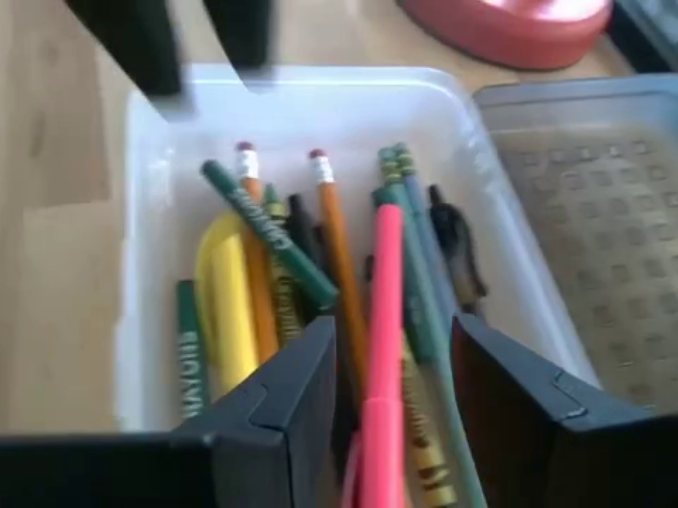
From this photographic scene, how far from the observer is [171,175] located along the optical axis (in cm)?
19.1

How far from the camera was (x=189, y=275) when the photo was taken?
0.17 m

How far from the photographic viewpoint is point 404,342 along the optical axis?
0.17 metres

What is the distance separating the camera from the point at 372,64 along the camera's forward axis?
254mm

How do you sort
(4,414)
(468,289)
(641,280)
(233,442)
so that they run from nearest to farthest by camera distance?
(233,442) < (4,414) < (468,289) < (641,280)

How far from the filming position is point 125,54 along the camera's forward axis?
116mm

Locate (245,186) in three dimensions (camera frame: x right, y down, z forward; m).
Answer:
(-0.037, -0.027, 0.184)

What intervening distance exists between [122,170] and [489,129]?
0.17 metres

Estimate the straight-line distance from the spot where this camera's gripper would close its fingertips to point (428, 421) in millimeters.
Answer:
63

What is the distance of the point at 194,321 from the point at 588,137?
227mm

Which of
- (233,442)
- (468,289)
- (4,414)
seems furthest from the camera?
(468,289)

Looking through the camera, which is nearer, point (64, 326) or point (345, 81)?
point (64, 326)

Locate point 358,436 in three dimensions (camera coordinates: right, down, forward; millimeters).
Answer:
(6, 59, 146)

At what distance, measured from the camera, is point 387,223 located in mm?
181

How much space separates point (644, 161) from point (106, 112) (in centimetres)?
27.4

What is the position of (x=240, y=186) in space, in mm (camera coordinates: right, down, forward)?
(-38, -26, 181)

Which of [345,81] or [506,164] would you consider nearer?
[345,81]

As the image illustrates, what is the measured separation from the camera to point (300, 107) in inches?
7.59

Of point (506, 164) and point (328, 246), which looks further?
point (506, 164)

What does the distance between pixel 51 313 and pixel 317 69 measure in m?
0.14

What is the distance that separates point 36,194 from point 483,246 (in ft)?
0.58

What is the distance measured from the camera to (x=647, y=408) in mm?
179

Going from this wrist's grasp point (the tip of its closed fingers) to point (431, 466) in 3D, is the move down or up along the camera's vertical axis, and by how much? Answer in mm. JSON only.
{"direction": "down", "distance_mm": 50}

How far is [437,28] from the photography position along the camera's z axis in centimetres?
26.9

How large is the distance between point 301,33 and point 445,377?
199mm

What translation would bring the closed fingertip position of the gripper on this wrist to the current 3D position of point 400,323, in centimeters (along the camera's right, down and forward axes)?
(1.1, 0.7, 6.4)

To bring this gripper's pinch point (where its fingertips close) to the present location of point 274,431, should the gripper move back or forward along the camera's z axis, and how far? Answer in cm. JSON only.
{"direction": "back", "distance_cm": 5.1}
